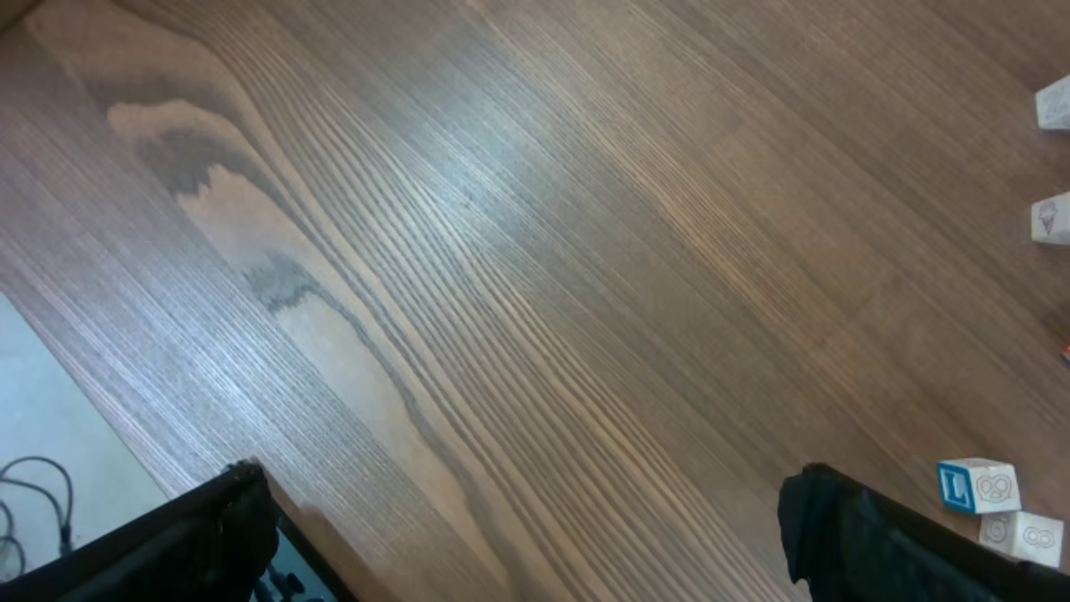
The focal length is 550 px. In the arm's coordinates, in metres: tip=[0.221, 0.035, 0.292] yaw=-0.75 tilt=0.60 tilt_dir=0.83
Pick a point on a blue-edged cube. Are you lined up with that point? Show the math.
Blue-edged cube: pixel (978, 482)
Where the gripper would land, going straight down: (536, 407)
Error right in the image ≈ 0.296 m
Error up in the image ≈ -0.046 m
Image right, in the arm's axes = (cos(yaw), sin(yaw)) = (cos(-0.75), sin(-0.75)) = (0.732, -0.682)
Image up, in the arm's axes = (-sin(yaw), cos(yaw)) = (0.682, 0.732)
Move = error right × image right + error up × image up = 0.296 × (0.732, -0.682) + (-0.046) × (0.682, 0.732) = (0.185, -0.236) m
Target = tip + move = (0.221, 0.035) + (0.185, -0.236) = (0.406, -0.201) m
Distance to move = √(0.185² + (-0.236)²) = 0.300 m
Lined up (within 0.02 m)? 0.300 ≥ 0.02, so no
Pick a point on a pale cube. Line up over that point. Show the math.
Pale cube: pixel (1020, 534)
Where the gripper would land, going straight down: (536, 407)
Error right in the image ≈ 0.320 m
Error up in the image ≈ -0.079 m
Image right, in the arm's axes = (cos(yaw), sin(yaw)) = (cos(-0.75), sin(-0.75)) = (0.732, -0.682)
Image up, in the arm's axes = (-sin(yaw), cos(yaw)) = (0.682, 0.732)
Move = error right × image right + error up × image up = 0.320 × (0.732, -0.682) + (-0.079) × (0.682, 0.732) = (0.180, -0.276) m
Target = tip + move = (0.221, 0.035) + (0.180, -0.276) = (0.401, -0.241) m
Distance to move = √(0.180² + (-0.276)²) = 0.330 m
Lined up before the move (within 0.02 m)? 0.330 ≥ 0.02, so no
